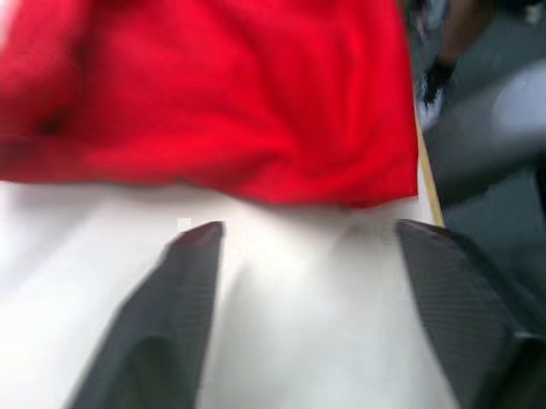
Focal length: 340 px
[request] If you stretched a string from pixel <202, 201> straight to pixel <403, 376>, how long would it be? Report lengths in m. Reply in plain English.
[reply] Going straight from pixel <202, 201> to pixel <403, 376> covers 0.086 m.
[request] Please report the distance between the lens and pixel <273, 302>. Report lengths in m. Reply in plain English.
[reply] Pixel <273, 302> has a depth from the camera of 0.108 m.
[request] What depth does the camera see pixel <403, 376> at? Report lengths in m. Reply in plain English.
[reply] The distance from the camera to pixel <403, 376> is 0.096 m.
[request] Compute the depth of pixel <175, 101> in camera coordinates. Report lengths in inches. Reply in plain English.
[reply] Pixel <175, 101> lies at roughly 5.0 in from the camera.
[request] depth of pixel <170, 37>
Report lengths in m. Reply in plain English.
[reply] Measured from the camera, pixel <170, 37> is 0.141 m away.
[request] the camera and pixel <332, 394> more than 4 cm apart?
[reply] yes
